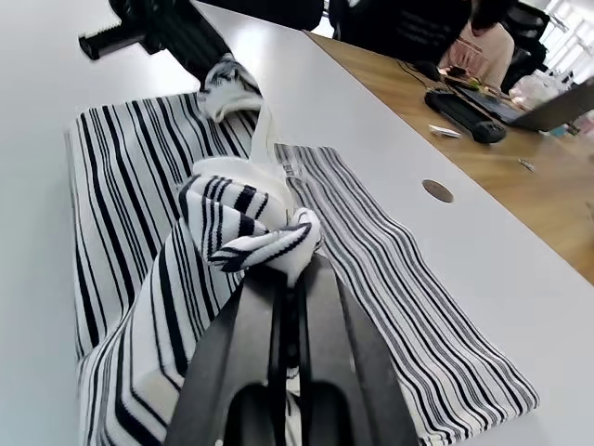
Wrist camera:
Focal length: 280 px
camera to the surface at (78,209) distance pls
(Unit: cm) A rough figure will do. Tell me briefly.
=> Seen from the camera, the surface at (78,209) lies at a depth of 19 cm.
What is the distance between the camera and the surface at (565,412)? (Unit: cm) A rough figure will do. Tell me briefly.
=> Relative to the camera, the surface at (565,412) sits at a depth of 21 cm.
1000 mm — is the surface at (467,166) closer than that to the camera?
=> Yes
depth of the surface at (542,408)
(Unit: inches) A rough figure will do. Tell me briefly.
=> The distance between the lens and the surface at (542,408) is 8 in.
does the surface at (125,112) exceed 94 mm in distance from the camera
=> Yes
